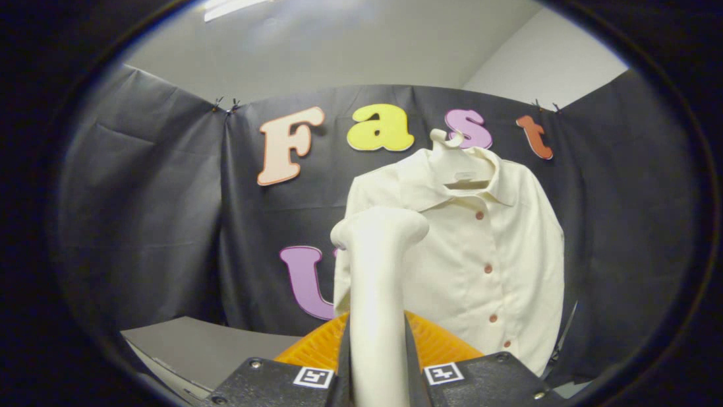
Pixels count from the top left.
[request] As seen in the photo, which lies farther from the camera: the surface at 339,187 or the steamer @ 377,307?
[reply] the surface at 339,187
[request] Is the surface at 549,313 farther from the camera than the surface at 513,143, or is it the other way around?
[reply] the surface at 513,143
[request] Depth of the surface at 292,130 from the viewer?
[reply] 75.0 centimetres
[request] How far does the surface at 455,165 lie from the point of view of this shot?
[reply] 36.4 centimetres
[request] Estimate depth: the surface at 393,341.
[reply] 9.2 centimetres
